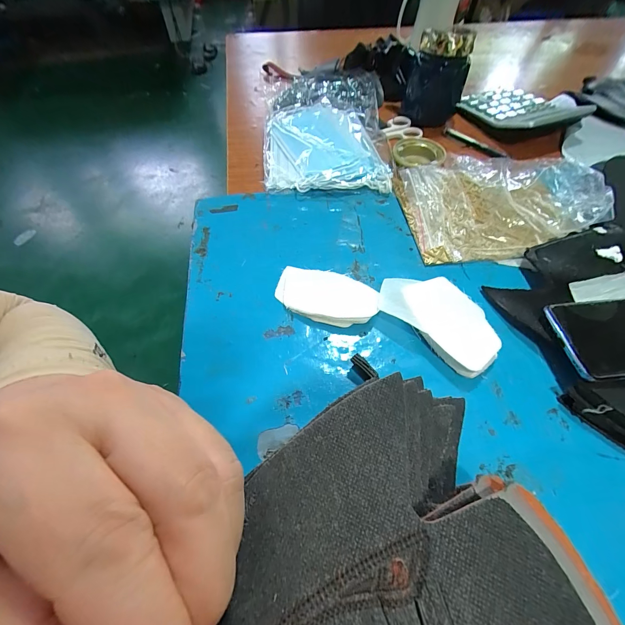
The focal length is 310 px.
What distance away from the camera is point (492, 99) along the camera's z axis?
53.2cm

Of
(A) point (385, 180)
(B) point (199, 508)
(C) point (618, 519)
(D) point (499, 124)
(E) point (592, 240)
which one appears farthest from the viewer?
(D) point (499, 124)

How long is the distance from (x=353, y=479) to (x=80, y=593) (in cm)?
9.1

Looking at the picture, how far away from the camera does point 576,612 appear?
110 mm

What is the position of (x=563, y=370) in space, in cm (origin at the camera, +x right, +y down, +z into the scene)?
(20.8, 4.8, 25.8)

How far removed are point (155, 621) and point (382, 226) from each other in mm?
374

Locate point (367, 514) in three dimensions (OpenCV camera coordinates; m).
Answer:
(0.021, 0.079, 0.121)

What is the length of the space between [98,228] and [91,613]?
6.467ft

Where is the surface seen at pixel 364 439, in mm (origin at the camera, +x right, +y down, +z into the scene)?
(22, 55, 134)

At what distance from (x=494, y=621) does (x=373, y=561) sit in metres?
0.043

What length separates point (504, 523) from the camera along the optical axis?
0.120 meters

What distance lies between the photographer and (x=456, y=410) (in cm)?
17.9

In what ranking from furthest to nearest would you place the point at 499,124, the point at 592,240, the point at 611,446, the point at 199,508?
the point at 499,124 > the point at 592,240 > the point at 611,446 > the point at 199,508

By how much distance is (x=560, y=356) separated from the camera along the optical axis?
26.2cm

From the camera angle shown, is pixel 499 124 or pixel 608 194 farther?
pixel 499 124

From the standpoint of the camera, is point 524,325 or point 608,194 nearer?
point 524,325

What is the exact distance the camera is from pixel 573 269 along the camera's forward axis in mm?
309

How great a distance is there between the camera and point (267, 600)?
110mm

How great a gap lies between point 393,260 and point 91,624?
0.334 meters

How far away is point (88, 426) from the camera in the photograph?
0.085 metres

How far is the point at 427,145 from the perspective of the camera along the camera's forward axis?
45.1 centimetres

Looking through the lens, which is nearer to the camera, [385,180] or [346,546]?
[346,546]

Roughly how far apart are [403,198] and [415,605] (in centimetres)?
39.1
